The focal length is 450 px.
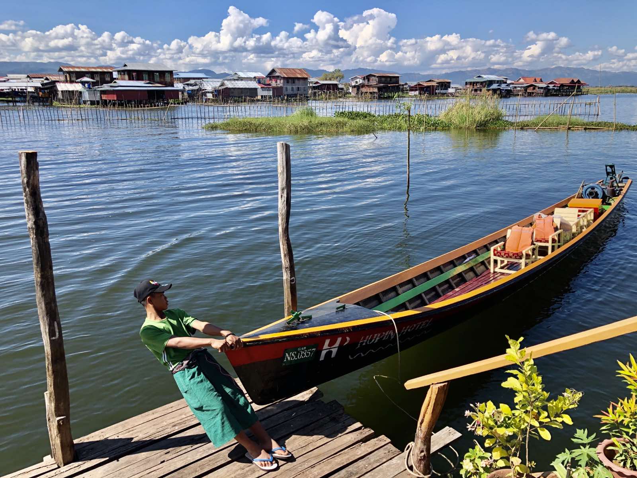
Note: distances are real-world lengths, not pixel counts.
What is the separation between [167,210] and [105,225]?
94.3 inches

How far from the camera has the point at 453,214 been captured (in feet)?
54.0

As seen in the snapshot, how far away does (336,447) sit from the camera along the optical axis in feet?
15.9

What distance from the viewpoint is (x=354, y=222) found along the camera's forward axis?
15.4m

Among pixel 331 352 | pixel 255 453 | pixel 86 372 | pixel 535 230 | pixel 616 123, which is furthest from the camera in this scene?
pixel 616 123

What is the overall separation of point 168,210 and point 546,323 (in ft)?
42.8

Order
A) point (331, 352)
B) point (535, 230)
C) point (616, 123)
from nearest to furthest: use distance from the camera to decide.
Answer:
1. point (331, 352)
2. point (535, 230)
3. point (616, 123)

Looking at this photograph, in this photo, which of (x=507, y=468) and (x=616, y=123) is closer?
(x=507, y=468)

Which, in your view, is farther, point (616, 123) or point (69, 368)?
point (616, 123)

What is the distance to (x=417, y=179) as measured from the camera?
22125mm

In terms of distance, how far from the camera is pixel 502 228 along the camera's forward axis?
48.9 ft

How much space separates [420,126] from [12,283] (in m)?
36.1

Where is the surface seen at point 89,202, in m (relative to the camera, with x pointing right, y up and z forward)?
(-8.94, 1.42, 17.66)

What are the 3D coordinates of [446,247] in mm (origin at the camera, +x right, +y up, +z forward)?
(3718, -260, 13148)

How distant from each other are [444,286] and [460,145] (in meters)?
26.0

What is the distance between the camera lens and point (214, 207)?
1745 cm

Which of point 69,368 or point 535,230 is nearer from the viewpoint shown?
point 69,368

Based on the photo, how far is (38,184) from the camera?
443 centimetres

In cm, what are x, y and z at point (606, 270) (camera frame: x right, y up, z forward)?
(722, -78, 1134)

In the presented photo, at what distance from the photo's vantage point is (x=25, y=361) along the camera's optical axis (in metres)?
7.80

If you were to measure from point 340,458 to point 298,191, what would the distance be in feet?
52.3

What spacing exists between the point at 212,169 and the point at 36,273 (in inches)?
830

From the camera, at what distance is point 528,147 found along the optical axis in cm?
3166
